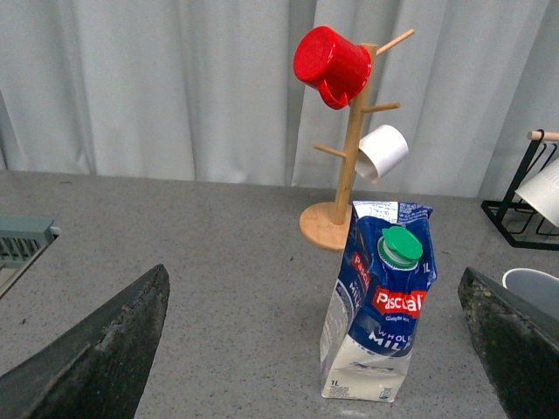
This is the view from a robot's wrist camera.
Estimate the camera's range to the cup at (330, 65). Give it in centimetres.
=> Approximately 38.5 cm
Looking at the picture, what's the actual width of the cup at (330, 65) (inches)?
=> Approximately 3.6 in
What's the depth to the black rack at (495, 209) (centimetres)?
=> Approximately 67.0 cm
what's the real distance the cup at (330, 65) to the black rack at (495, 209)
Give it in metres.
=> Approximately 0.487 m
